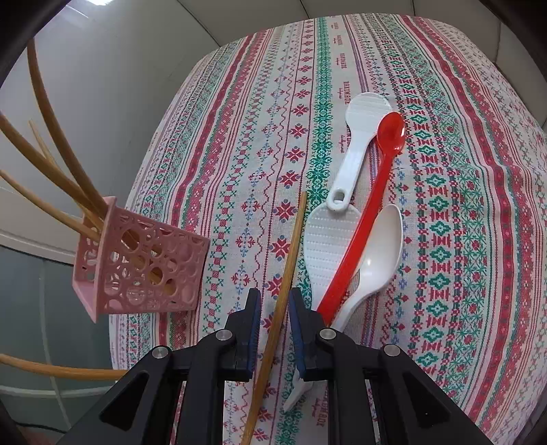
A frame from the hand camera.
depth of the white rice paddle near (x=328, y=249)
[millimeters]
142 mm.
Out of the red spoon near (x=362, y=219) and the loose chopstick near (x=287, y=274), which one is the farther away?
The loose chopstick.
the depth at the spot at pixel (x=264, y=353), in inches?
5.7 in.
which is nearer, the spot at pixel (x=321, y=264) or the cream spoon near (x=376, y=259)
The cream spoon near (x=376, y=259).
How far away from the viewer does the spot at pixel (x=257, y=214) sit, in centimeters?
17.3 cm.
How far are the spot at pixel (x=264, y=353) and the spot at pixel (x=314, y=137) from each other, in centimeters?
18.7 cm.
